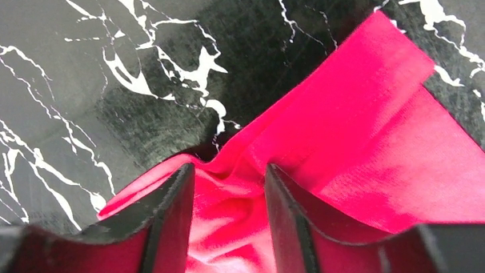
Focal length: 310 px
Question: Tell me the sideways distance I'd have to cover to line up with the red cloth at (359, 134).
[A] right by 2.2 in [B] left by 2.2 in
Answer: A

